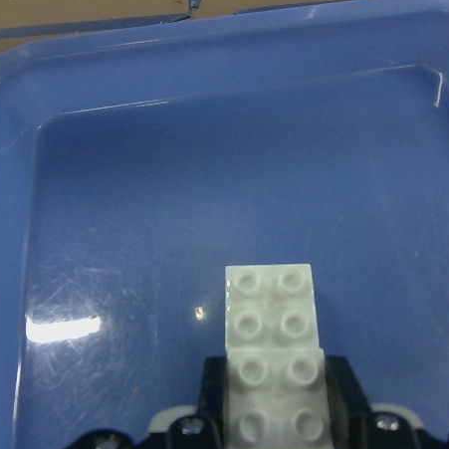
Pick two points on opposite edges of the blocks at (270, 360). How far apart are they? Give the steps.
Real size: about 3.2 cm
Endpoints: (227, 362), (325, 359)
Size in the image = sqrt((325 - 227)^2 + (362 - 359)^2) = 98 px
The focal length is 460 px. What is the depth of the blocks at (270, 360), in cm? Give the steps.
Distance from the camera = focal length * real size / size in the image = 460 * 3.2 / 98 = 15.0 cm
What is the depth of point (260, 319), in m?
0.159
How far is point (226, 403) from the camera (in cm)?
14.0
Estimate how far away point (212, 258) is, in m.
0.197
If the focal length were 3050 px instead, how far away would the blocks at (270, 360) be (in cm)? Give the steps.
Distance from the camera = focal length * real size / size in the image = 3050 * 3.2 / 98 = 99.6 cm
